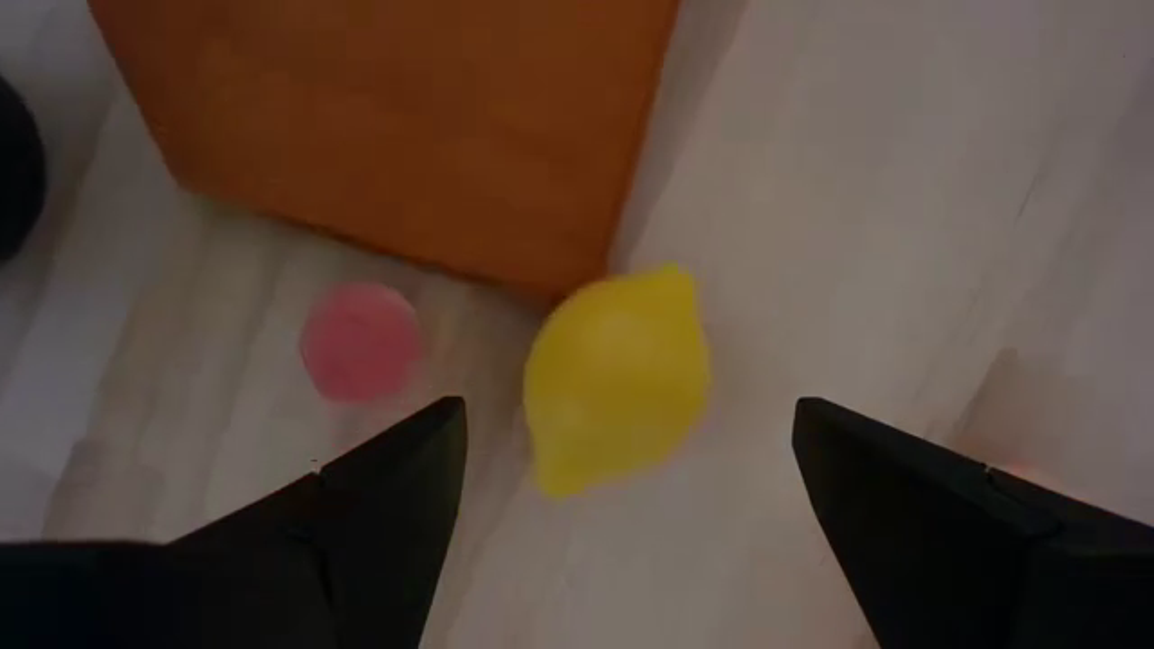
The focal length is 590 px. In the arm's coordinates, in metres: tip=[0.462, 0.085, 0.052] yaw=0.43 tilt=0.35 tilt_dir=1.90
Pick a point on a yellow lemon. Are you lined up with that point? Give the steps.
Yellow lemon: pixel (619, 357)
Spot straight below the gripper: (625, 418)
Error right in the image ≈ -0.001 m
Error up in the image ≈ 0.014 m
Image right, in the arm's axes = (cos(yaw), sin(yaw)) = (cos(0.43), sin(0.43)) = (0.909, 0.417)
Image up, in the arm's axes = (-sin(yaw), cos(yaw)) = (-0.417, 0.909)
Move = error right × image right + error up × image up = -0.001 × (0.909, 0.417) + 0.014 × (-0.417, 0.909) = (-0.007, 0.012) m
New position = tip + move = (0.462, 0.085) + (-0.007, 0.012) = (0.455, 0.097) m
Distance to move = √((-0.007)² + 0.012²) = 0.014 m
Lined up (within 0.02 m)? 0.014 < 0.02, so yes
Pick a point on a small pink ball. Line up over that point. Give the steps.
Small pink ball: pixel (363, 330)
Spot straight below the gripper: (625, 418)
Error right in the image ≈ -0.062 m
Error up in the image ≈ 0.019 m
Image right, in the arm's axes = (cos(yaw), sin(yaw)) = (cos(0.43), sin(0.43)) = (0.909, 0.417)
Image up, in the arm's axes = (-sin(yaw), cos(yaw)) = (-0.417, 0.909)
Move = error right × image right + error up × image up = -0.062 × (0.909, 0.417) + 0.019 × (-0.417, 0.909) = (-0.064, -0.009) m
New position = tip + move = (0.462, 0.085) + (-0.064, -0.009) = (0.398, 0.076) m
Distance to move = √((-0.064)² + (-0.009)²) = 0.065 m
Lined up already (within 0.02 m)? 0.065 ≥ 0.02, so no
